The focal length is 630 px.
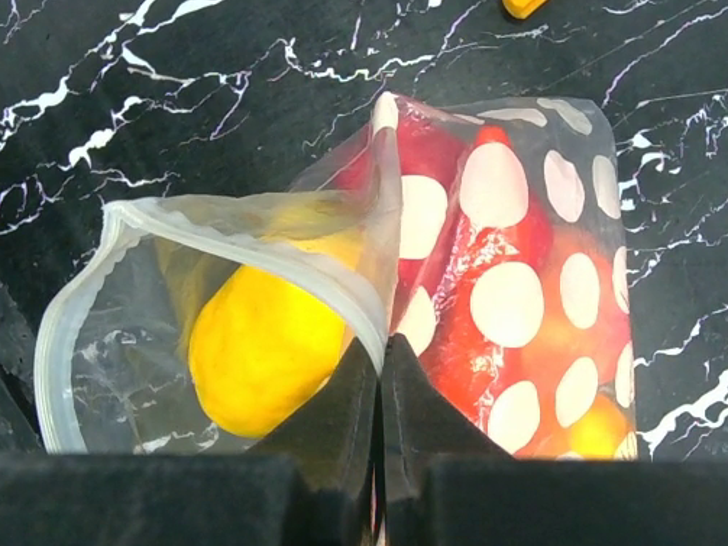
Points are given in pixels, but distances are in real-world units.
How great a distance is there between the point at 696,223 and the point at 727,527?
0.338 meters

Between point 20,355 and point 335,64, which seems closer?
point 335,64

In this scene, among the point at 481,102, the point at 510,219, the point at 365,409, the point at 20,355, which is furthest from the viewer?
the point at 20,355

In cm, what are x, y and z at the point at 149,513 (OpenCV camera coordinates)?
(-1.1, 1.3, 3.3)

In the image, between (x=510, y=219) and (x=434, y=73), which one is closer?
(x=510, y=219)

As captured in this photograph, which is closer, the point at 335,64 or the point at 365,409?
the point at 365,409

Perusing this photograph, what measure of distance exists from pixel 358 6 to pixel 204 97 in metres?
0.095

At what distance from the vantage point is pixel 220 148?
1.115ft

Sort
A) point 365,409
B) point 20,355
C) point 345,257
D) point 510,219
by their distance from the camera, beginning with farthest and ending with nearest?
point 20,355 → point 510,219 → point 345,257 → point 365,409

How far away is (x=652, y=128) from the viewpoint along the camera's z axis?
32.4 centimetres

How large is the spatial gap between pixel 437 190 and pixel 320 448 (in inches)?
5.05

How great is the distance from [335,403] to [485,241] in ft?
0.360

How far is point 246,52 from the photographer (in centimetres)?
33.4

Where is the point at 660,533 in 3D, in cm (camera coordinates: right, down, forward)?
(1.5, 1.3, 3.2)

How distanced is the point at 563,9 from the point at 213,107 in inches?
7.57

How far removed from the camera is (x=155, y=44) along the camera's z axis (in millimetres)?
337

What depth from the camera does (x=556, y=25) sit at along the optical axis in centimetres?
32.2

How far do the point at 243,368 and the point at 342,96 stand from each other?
0.212 m

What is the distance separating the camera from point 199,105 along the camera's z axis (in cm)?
33.8

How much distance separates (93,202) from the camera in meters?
0.347

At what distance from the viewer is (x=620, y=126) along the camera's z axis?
1.066 ft

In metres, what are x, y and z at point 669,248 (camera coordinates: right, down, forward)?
(0.164, -0.013, 0.329)

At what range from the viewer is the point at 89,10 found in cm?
33.7
